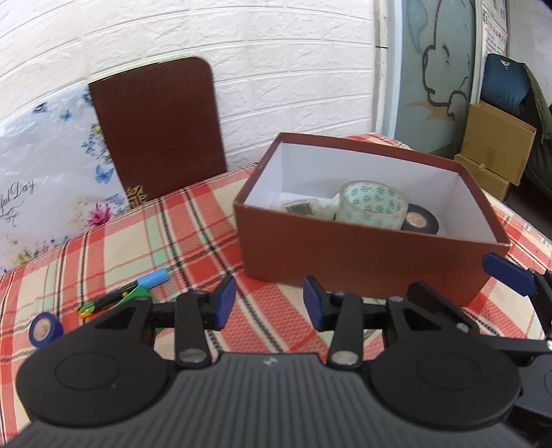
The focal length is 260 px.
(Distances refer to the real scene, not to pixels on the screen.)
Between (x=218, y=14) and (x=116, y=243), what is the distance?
435mm

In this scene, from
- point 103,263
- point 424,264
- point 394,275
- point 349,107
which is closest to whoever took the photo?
point 424,264

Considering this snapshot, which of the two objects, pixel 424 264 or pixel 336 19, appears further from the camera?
pixel 336 19

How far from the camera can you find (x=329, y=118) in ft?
2.001

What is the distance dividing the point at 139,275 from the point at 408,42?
92.0 centimetres

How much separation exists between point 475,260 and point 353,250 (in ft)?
0.417

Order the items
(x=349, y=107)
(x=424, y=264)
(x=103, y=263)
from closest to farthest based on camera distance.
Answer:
(x=424, y=264)
(x=103, y=263)
(x=349, y=107)

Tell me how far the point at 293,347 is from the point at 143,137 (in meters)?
0.390

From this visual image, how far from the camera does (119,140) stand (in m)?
0.364

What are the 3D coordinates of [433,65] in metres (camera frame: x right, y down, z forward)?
(0.622, -0.591, 0.686)

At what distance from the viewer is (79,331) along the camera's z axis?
0.060m

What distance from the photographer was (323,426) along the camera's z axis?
39mm

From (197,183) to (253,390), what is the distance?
0.455 metres

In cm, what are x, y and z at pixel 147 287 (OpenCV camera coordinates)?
(-14.8, 8.1, 28.5)

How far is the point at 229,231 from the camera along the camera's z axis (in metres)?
0.362

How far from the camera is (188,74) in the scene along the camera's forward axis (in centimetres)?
37.2

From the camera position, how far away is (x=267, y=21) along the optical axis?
1.299 ft

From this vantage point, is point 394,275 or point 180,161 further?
point 180,161

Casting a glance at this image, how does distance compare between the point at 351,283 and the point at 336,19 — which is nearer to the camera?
the point at 351,283

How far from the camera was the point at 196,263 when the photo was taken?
32.2cm

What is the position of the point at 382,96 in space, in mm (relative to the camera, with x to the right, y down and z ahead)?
(336, -372, 641)

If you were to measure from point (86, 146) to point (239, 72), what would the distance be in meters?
0.313

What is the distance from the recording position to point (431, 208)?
35.5 cm
